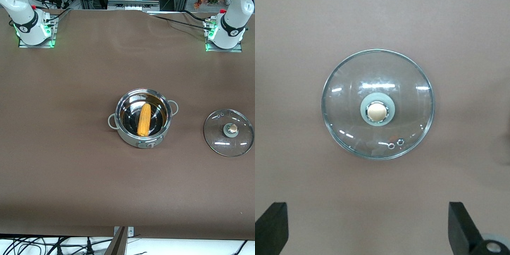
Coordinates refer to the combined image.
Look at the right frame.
Do you know how wide the lid at pixel 379,114 is? Round it. roughly 24 centimeters
how far away is the lid at pixel 379,114 from the camera in this shot
Round it. roughly 53 centimeters
